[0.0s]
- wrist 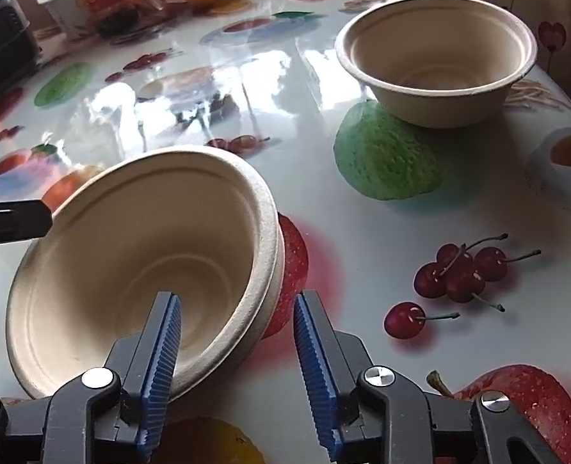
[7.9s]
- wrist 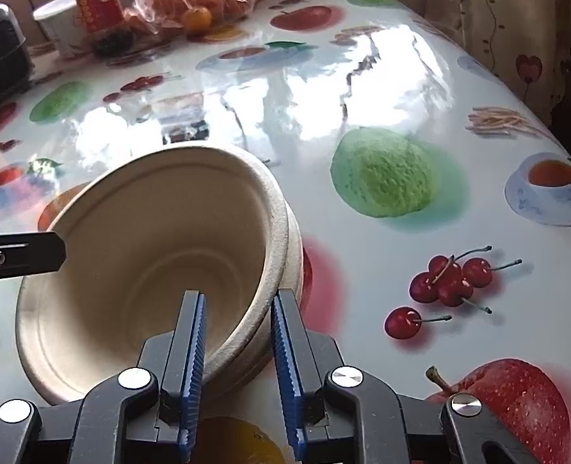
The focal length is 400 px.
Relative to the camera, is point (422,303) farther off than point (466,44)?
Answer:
No
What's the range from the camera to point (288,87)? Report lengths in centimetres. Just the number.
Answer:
34.2
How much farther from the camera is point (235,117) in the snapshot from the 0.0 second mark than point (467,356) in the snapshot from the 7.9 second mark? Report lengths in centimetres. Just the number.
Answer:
10.9
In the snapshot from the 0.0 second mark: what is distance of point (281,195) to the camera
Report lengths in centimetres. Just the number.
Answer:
22.6
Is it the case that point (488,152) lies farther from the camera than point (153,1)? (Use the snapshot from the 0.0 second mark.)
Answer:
No
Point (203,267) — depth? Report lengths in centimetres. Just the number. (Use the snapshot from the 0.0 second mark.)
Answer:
19.7
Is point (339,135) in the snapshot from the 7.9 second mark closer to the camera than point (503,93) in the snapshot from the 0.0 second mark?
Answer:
No
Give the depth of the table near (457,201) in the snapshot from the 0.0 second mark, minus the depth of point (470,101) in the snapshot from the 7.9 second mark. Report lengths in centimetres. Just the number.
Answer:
-9.2
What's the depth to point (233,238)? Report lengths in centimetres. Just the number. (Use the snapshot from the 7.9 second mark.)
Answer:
17.9
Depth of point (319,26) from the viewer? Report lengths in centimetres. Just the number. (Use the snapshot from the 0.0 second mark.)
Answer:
34.7
